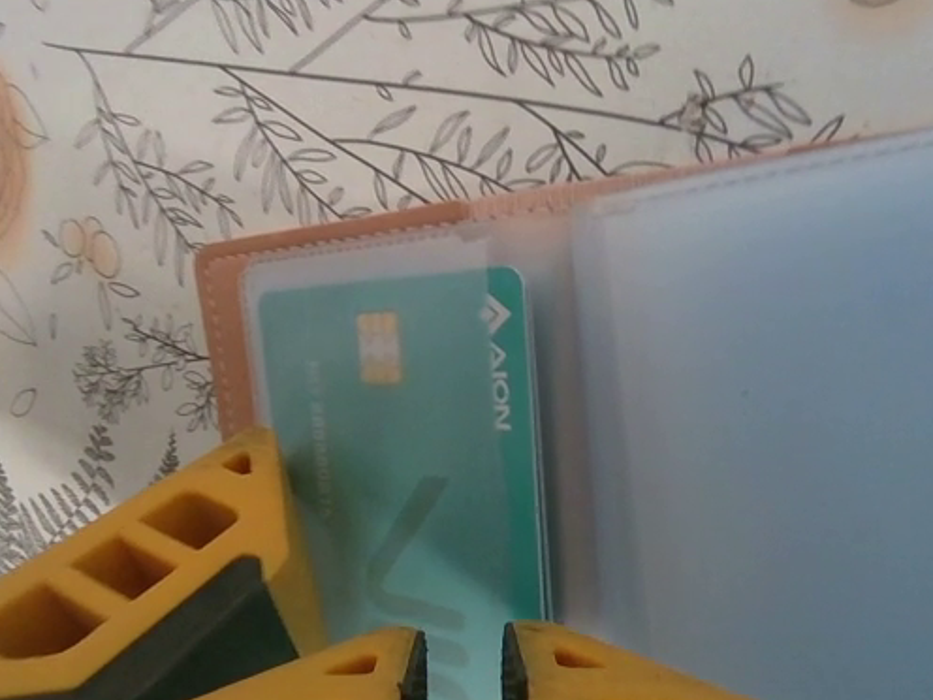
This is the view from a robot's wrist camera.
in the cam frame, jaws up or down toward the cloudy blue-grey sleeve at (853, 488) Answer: Up.
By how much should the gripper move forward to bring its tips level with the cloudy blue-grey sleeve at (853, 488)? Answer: 6 mm.
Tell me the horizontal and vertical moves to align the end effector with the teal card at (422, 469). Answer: Left by 7 mm, up by 10 mm.
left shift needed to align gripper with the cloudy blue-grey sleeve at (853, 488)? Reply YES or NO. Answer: NO.
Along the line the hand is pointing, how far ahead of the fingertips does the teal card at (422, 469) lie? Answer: 29 mm.
